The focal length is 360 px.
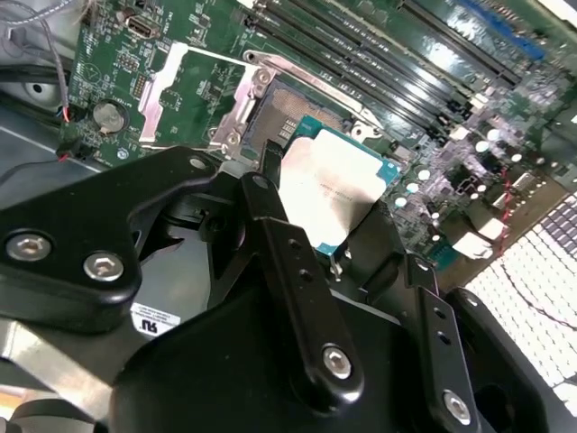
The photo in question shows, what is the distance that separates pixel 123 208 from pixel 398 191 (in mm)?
219

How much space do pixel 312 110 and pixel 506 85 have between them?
0.395ft

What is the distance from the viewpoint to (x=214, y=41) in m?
0.212

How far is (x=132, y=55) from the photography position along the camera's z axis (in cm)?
21.8

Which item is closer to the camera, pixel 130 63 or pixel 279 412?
pixel 279 412

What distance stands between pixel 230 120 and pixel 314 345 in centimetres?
18.8

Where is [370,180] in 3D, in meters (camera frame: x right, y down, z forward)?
(0.033, -0.014, 0.144)

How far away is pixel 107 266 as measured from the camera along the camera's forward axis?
6.5 centimetres

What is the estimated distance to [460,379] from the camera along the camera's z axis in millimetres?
75

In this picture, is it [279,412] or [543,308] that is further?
[543,308]

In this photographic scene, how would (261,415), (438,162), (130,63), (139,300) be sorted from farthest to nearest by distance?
(438,162), (130,63), (139,300), (261,415)

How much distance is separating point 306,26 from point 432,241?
7.44 inches

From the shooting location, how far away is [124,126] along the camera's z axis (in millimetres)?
241

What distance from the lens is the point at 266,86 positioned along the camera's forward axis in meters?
0.223

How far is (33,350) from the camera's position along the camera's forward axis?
0.199 feet

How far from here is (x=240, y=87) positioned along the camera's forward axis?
0.700 feet

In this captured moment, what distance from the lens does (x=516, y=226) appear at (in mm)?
246

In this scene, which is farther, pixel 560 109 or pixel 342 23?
pixel 560 109

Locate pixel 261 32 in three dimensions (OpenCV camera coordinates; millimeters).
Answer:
(-15, -106, 206)

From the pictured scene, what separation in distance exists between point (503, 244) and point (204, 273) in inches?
8.20

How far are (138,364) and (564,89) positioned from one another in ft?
0.908

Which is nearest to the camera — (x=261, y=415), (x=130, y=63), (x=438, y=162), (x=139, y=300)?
(x=261, y=415)

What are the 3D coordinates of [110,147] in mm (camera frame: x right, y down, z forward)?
(-126, -48, 252)
